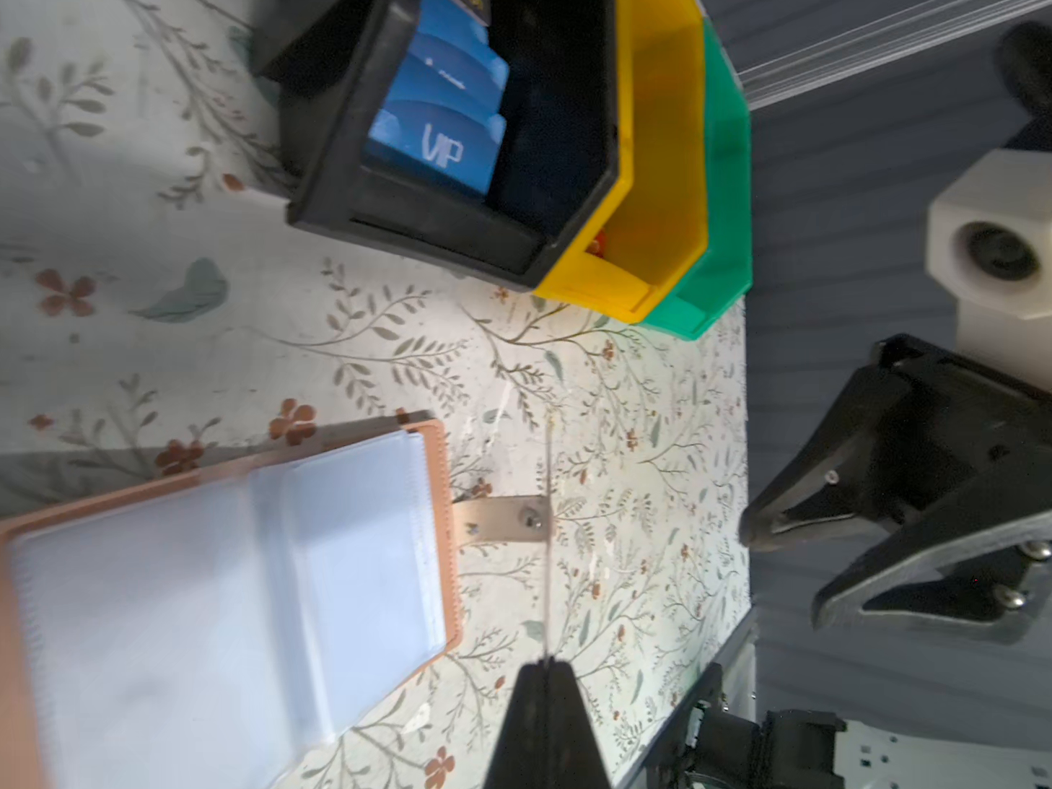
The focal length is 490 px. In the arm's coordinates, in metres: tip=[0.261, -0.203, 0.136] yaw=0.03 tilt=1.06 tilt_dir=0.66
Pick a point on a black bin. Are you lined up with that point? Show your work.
Black bin: at (419, 229)
Where the gripper would land, going straight down: (255, 590)
Error right in the image ≈ 0.035 m
Error up in the image ≈ 0.119 m
Image right, in the arm's axes = (cos(yaw), sin(yaw)) = (cos(0.03), sin(0.03)) = (1.000, 0.030)
Image up, in the arm's axes = (-sin(yaw), cos(yaw)) = (-0.030, 1.000)
Move = error right × image right + error up × image up = 0.035 × (1.000, 0.030) + 0.119 × (-0.030, 1.000) = (0.031, 0.120) m
New position = tip + move = (0.261, -0.203) + (0.031, 0.120) = (0.292, -0.083) m
Length of the move = √(0.031² + 0.120²) = 0.124 m
Lined up (within 0.02 m)? 0.124 ≥ 0.02, so no
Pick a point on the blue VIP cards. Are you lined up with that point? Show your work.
Blue VIP cards: at (433, 149)
Where the gripper would land, going straight down: (255, 590)
Error right in the image ≈ 0.054 m
Error up in the image ≈ 0.161 m
Image right, in the arm's axes = (cos(yaw), sin(yaw)) = (cos(0.03), sin(0.03)) = (1.000, 0.030)
Image up, in the arm's axes = (-sin(yaw), cos(yaw)) = (-0.030, 1.000)
Move = error right × image right + error up × image up = 0.054 × (1.000, 0.030) + 0.161 × (-0.030, 1.000) = (0.049, 0.163) m
New position = tip + move = (0.261, -0.203) + (0.049, 0.163) = (0.310, -0.040) m
Length of the move = √(0.049² + 0.163²) = 0.170 m
Lined up (within 0.02 m)? 0.170 ≥ 0.02, so no
